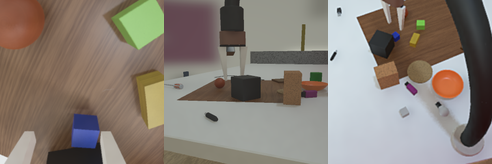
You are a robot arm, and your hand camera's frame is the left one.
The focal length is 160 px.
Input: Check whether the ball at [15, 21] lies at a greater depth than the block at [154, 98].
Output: no
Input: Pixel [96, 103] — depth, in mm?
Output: 147
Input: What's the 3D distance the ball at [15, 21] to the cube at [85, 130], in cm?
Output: 10.1
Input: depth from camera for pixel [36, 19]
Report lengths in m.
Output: 0.087
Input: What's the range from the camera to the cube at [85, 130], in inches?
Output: 5.2
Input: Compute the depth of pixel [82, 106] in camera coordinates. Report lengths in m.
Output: 0.148
